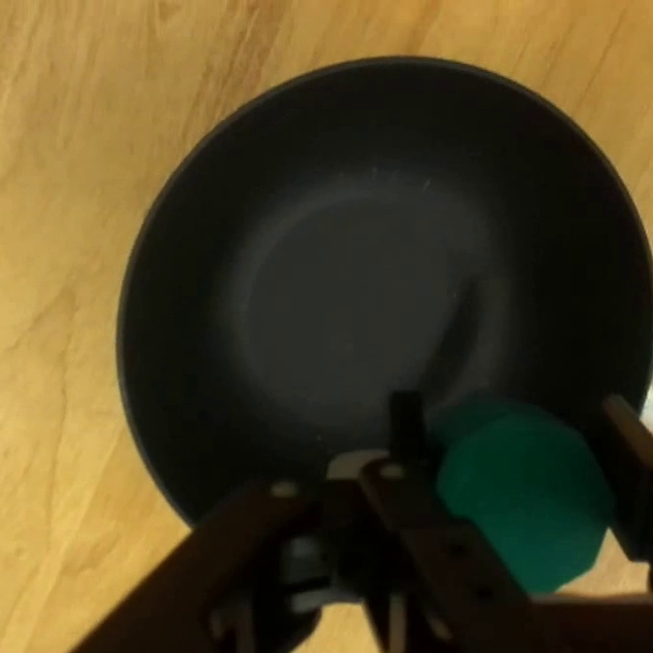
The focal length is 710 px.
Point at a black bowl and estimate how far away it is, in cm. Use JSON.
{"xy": [392, 246], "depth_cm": 27.8}
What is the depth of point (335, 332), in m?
0.28
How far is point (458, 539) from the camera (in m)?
0.10
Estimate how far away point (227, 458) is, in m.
0.25
